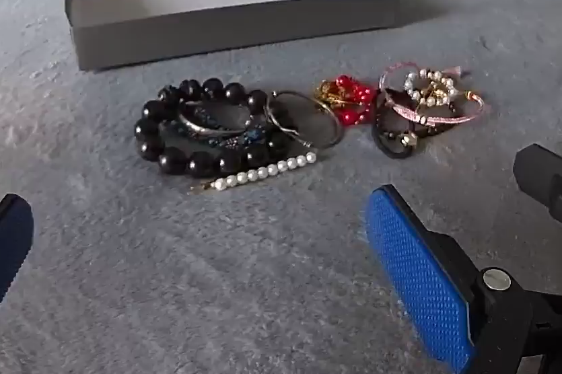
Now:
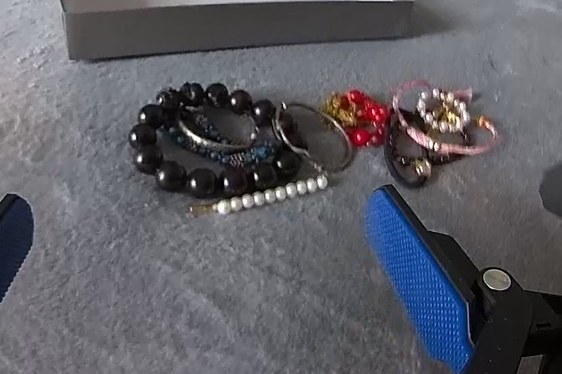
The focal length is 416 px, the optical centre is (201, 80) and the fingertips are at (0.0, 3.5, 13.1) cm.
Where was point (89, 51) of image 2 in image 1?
[97, 61]
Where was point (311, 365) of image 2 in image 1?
[301, 315]
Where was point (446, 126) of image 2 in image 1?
[434, 101]
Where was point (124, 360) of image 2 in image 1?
[131, 318]
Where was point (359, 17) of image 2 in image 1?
[348, 10]
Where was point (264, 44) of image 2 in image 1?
[259, 43]
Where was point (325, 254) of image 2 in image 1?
[314, 219]
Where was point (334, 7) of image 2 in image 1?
[324, 2]
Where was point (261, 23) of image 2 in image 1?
[254, 23]
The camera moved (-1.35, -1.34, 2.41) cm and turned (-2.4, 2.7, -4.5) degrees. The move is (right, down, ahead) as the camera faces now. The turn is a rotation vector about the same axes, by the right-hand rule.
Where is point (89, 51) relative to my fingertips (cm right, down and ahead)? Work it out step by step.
In image 1: (97, 61)
Lens distortion: small
Corrected for the turn = (97, 61) rotated by (2.4, -2.7, 4.5) degrees = (78, 34)
Shift in y = 34 - 51 = -17 px
Pixels from centre = 34 - 80 = -46 px
Depth = (focal length * move down - pixels from centre * move ahead) / shift = (416 * (-1.34) - (-46) * 2.41) / (-17) = (-557.44 - (-110.86)) / (-17) = -446.58 / (-17) = 26.3 cm
Right of the camera ≈ -7.3 cm
Down from the camera ≈ -1.9 cm
From the fingertips = (right, down, depth) - fingertips = (-7.3, -1.9, 26.3) - (0.0, 3.5, 13.1) = (-7.3, -5.4, 13.2) cm
If I closed now, would that point be between the fingertips? no
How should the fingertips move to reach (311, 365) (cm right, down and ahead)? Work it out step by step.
In image 1: (301, 315)
Lens distortion: too large to triangulate
Depth by eye ≈ 11.4 cm
Right of the camera ≈ 3.8 cm
Down from the camera ≈ 9.8 cm
From the fingertips = (right, down, depth) - fingertips = (3.8, 9.8, 11.4) - (0.0, 3.5, 13.1) = (3.8, 6.3, -1.7) cm
If I closed now, would that point be between the fingertips? no
